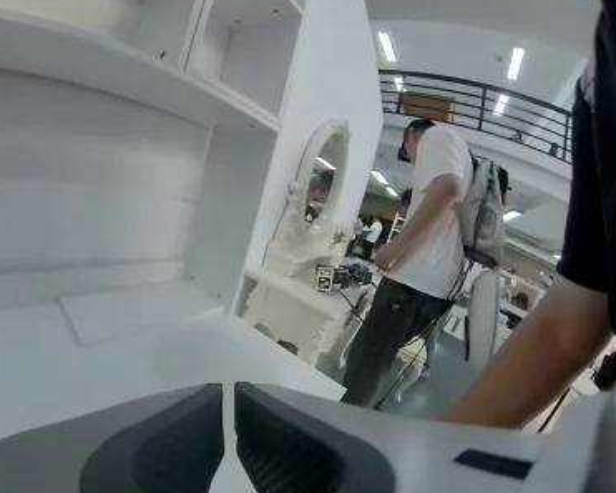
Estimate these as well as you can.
Please tell me the depth of point [193, 286] as seen from the camera. -> 28.3 in
Please tell me the depth of point [369, 128] as seen from the camera. -> 82.5 in
Please tell me the depth of point [254, 141] as seen from the camera. -> 24.3 in
